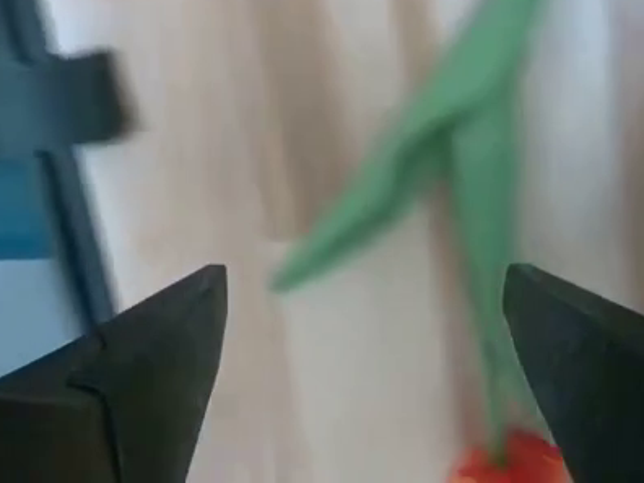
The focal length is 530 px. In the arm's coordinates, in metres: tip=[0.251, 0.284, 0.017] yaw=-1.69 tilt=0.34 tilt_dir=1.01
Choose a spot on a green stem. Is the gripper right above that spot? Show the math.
Green stem: at (462, 176)
Spot straight below the gripper: (390, 243)
Error right in the picture ≈ 0.017 m
Error up in the picture ≈ 0.019 m
Picture right, in the arm's axes = (cos(yaw), sin(yaw)) = (cos(-1.69), sin(-1.69)) = (-0.119, -0.993)
Picture up, in the arm's axes = (-sin(yaw), cos(yaw)) = (0.993, -0.119)
Move = error right · picture right + error up · picture up = 0.017 · (-0.119, -0.993) + 0.019 · (0.993, -0.119) = (0.017, -0.019) m
Target = tip + move = (0.251, 0.284) + (0.017, -0.019) = (0.268, 0.265) m
Distance to move = √(0.017² + (-0.019)²) = 0.025 m
Lined up (within 0.02 m)? 0.025 ≥ 0.02, so no
